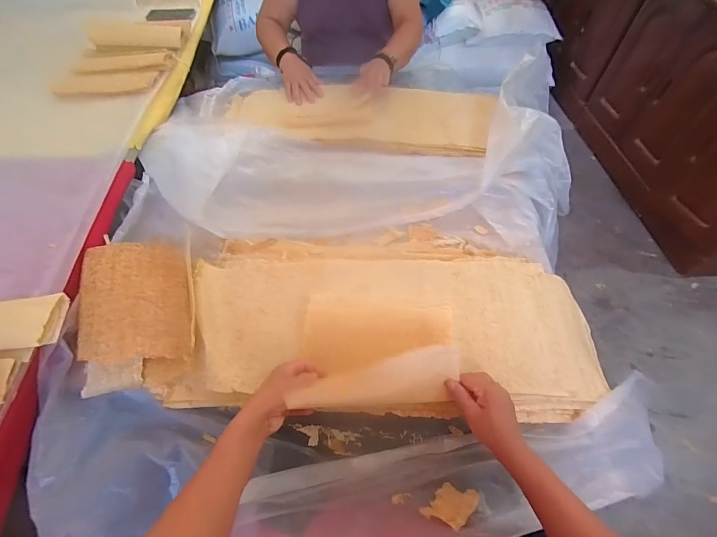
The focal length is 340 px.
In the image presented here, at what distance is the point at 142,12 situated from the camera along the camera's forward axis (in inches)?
49.47

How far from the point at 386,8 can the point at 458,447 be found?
128.3 centimetres

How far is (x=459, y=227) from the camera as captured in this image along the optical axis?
82.7cm

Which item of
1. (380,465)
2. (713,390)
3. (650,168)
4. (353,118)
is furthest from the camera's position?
(650,168)

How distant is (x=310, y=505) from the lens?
0.488 metres

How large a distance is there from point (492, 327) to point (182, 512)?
0.524 metres

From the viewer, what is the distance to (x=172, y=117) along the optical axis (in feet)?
3.325

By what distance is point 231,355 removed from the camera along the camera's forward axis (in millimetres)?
595

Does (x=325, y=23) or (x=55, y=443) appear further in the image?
(x=325, y=23)

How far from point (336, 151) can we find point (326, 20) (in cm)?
55.7

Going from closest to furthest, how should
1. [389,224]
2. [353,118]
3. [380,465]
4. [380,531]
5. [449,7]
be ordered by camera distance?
[380,531], [380,465], [389,224], [353,118], [449,7]

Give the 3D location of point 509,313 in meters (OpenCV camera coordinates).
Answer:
(0.280, 0.084, 0.643)

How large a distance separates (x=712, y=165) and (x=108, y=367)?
5.578 ft

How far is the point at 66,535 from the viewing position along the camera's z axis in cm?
47.8

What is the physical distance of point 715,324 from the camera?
3.950 ft

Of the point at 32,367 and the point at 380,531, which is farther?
the point at 32,367

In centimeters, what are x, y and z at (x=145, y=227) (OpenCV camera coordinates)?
(-50.9, -9.9, 82.0)

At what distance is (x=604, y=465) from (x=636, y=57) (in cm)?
168.6

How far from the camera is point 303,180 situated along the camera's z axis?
2.867 feet

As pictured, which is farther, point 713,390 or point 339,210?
point 713,390

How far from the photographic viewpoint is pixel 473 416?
0.481 meters

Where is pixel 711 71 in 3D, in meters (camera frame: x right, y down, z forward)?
(1.175, -0.657, 1.170)

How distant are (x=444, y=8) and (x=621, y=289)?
1468 millimetres
